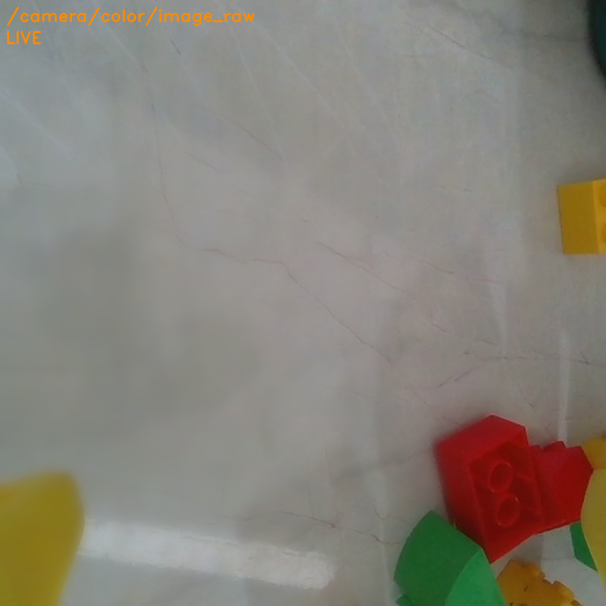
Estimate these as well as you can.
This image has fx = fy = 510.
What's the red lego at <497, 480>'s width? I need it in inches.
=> 1.5 inches
